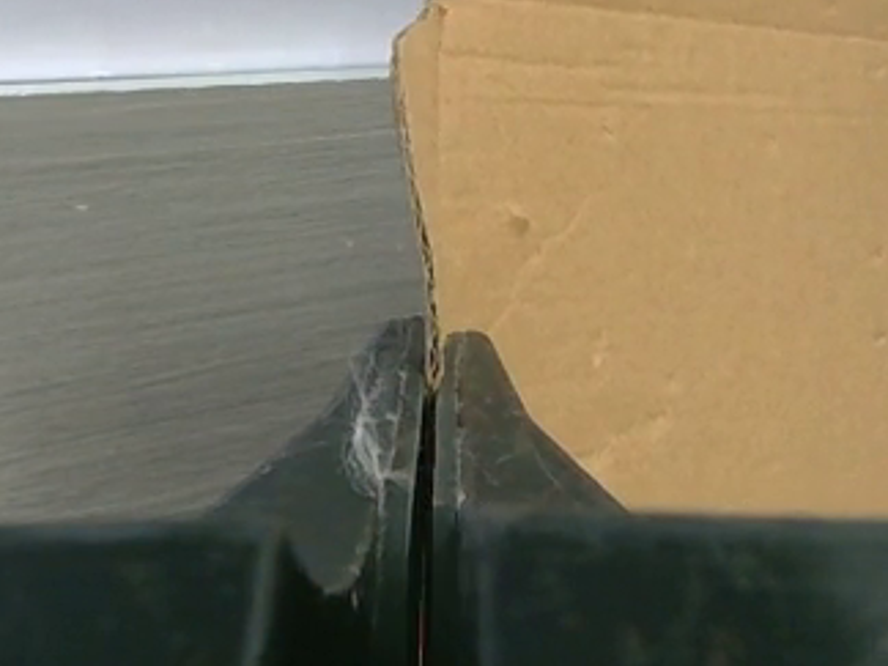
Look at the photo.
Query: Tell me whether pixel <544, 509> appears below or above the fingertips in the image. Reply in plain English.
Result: Pixel <544, 509> appears below the fingertips in the image.
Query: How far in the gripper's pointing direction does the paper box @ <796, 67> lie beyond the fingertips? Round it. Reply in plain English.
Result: 9 centimeters or so.
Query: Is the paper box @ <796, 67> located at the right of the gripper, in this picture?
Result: yes
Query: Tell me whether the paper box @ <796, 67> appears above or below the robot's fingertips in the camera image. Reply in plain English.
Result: In the camera image, the paper box @ <796, 67> is above the robot's fingertips.
